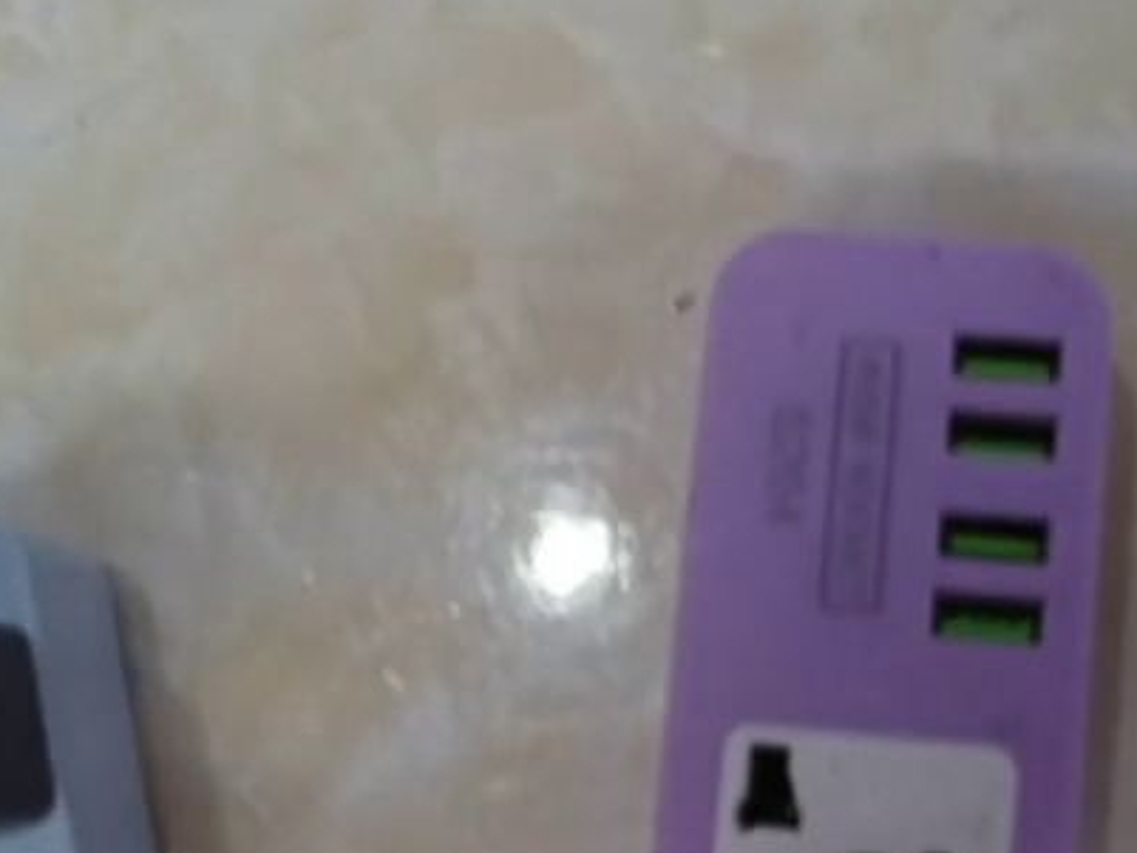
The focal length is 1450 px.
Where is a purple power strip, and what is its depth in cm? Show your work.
Location: (877, 724)
Edges: (679, 630), (1091, 671)
Span in the image = sqrt((1091 - 679)^2 + (671 - 630)^2) = 414 px
Actual span: about 4.8 cm
Distance = focal length * actual span / span in the image = 1450 * 4.8 / 414 = 16.8 cm
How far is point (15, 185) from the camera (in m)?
0.219
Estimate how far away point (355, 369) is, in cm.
20.9
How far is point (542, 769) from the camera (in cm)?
20.0
